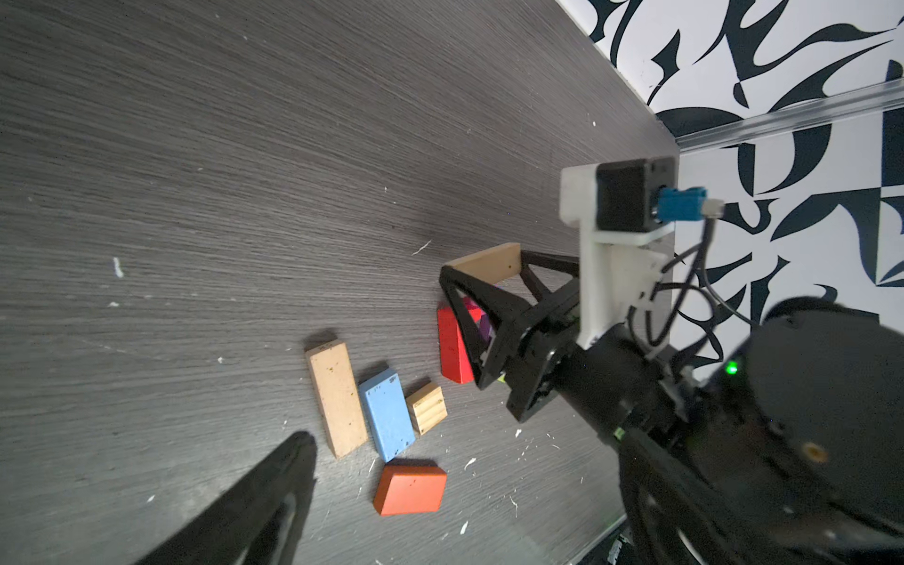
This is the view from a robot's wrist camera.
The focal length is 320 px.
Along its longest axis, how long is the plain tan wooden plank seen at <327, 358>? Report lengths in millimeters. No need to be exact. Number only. 79
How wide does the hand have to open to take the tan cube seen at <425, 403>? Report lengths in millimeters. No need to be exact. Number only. 32
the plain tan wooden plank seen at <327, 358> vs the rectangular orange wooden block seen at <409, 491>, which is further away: rectangular orange wooden block
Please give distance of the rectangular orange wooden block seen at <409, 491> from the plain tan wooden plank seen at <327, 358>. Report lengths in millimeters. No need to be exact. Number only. 133
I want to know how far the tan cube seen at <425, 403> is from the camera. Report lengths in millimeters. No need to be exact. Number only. 273
